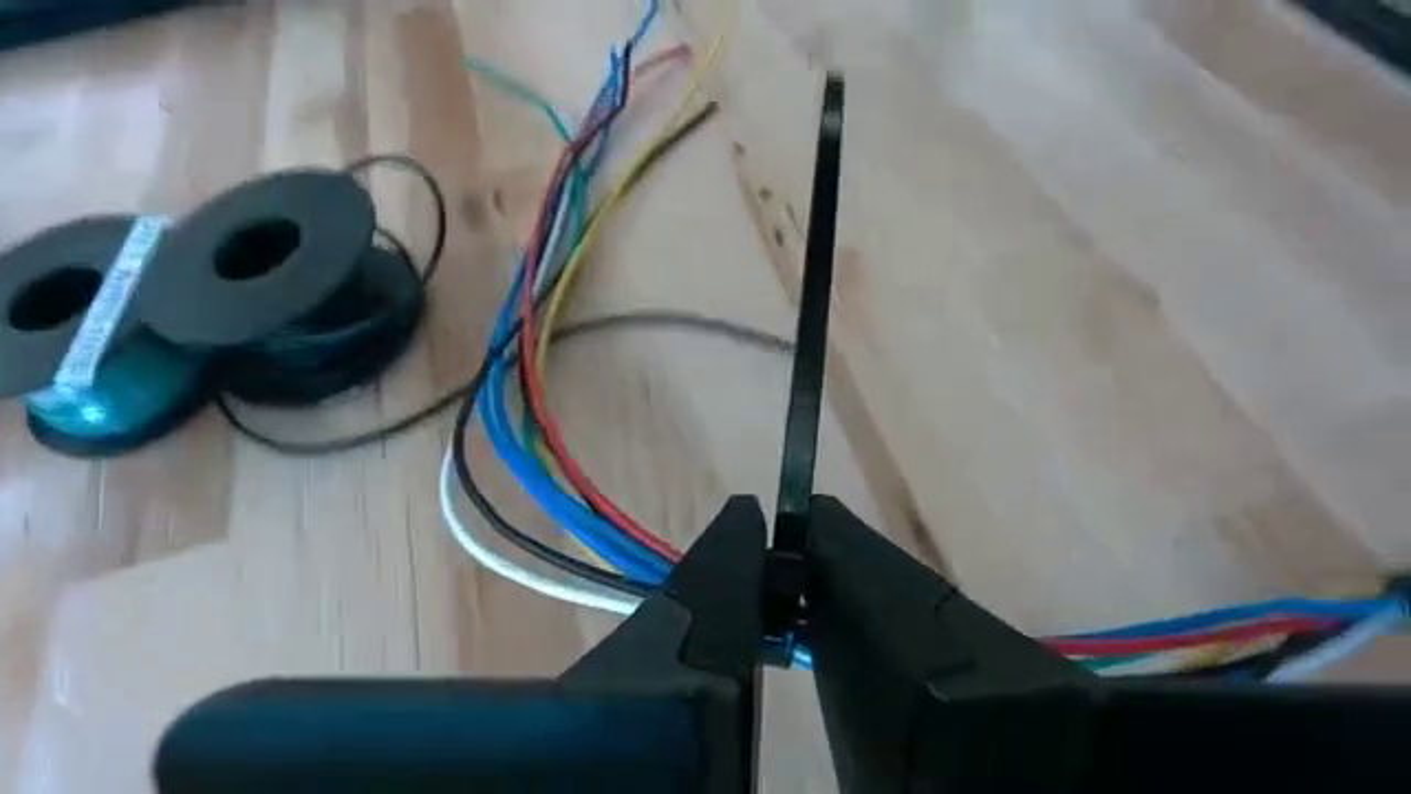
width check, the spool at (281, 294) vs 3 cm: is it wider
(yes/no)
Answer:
yes
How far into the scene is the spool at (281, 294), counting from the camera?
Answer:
19.2 cm
